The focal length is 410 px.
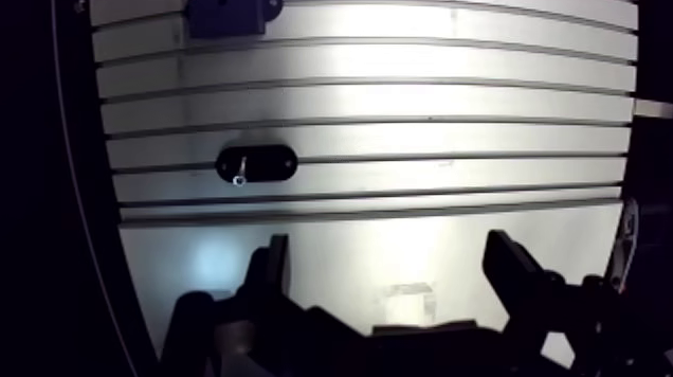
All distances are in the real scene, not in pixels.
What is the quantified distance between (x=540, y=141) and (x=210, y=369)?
0.553m

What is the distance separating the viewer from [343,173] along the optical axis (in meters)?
0.526

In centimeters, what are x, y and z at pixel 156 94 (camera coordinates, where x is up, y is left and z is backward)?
(12.2, 23.2, -47.8)

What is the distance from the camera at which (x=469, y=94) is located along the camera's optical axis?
0.500 m

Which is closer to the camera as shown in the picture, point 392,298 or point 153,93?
point 153,93

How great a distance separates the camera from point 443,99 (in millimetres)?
500

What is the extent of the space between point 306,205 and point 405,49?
24.0cm

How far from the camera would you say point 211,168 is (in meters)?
0.514

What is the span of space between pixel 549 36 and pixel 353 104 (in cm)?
29.3

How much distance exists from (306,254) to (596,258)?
492mm

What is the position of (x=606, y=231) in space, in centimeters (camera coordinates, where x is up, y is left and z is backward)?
(-7.0, -45.7, -57.2)

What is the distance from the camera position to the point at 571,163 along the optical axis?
1.778 feet

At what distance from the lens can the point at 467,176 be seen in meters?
0.538

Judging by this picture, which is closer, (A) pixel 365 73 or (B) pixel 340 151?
(A) pixel 365 73

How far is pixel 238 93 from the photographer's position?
482 mm

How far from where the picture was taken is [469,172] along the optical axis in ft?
1.759

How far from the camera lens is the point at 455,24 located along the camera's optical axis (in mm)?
467

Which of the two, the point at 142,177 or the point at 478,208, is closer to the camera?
the point at 142,177

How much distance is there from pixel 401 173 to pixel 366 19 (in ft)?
0.664

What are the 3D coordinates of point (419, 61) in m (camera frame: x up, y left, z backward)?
(0.157, -0.104, -0.482)

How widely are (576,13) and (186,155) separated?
575 millimetres
